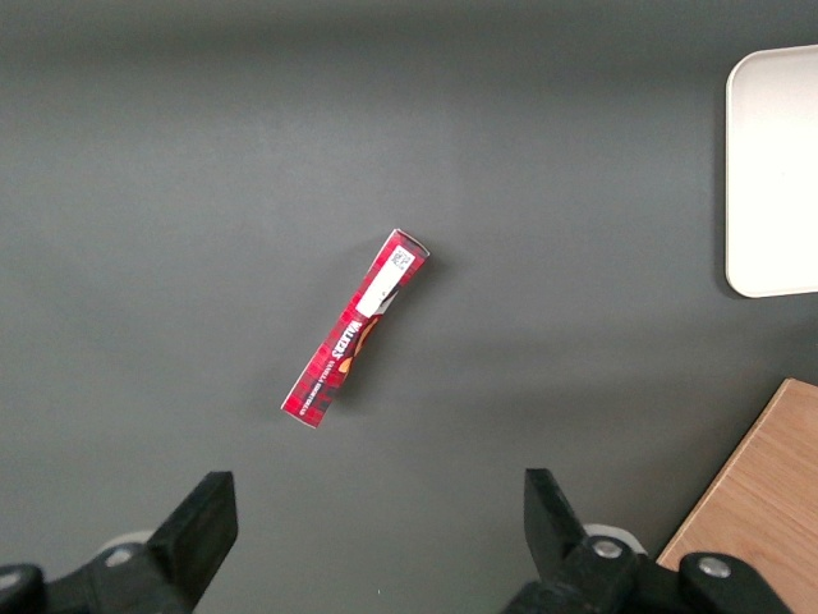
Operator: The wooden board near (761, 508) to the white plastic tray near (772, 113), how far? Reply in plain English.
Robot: 17.0 in
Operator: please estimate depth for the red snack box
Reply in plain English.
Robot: 18.7 in or so.
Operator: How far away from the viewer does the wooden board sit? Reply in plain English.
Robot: Depth: 21.0 in.
